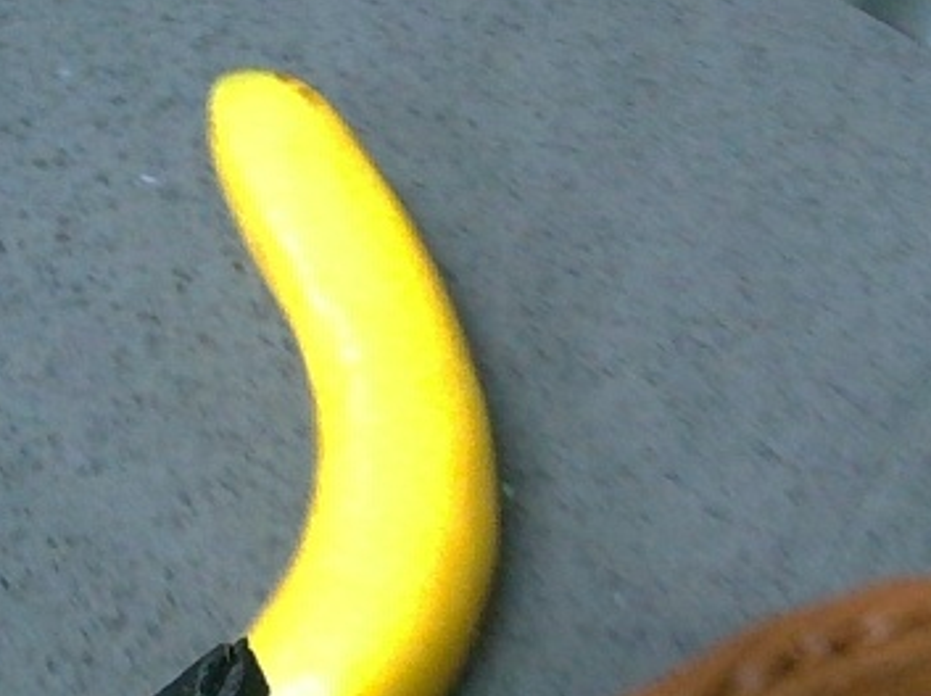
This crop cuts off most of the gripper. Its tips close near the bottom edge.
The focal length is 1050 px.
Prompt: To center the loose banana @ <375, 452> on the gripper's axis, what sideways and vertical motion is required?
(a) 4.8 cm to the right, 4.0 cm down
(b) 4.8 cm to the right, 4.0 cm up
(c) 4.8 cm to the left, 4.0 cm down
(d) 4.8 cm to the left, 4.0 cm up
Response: c

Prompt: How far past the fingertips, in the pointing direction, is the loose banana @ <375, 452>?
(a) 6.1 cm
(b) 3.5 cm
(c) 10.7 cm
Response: c

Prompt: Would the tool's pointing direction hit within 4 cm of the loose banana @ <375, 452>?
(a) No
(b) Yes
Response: a

